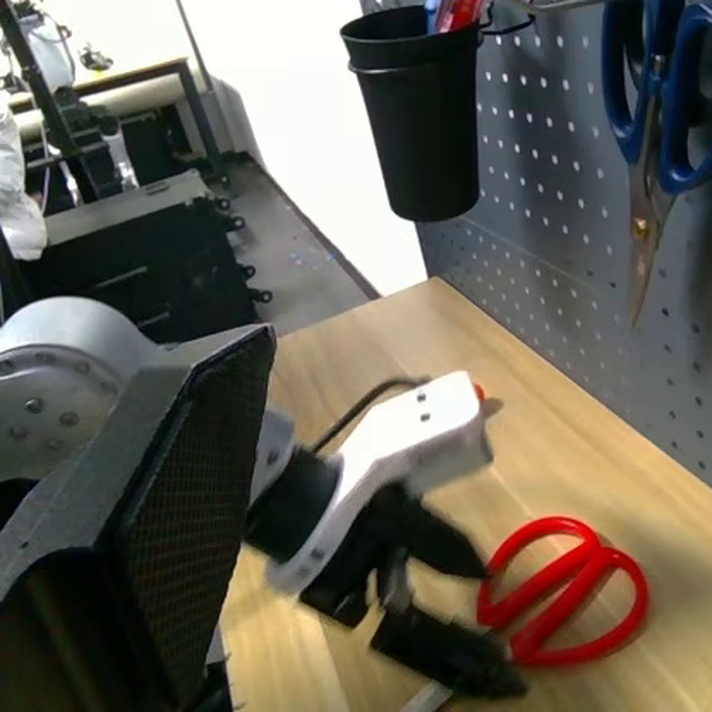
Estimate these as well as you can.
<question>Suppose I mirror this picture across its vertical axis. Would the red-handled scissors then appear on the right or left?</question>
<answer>Left</answer>
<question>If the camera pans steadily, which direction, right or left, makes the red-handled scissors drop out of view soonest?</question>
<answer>Left</answer>
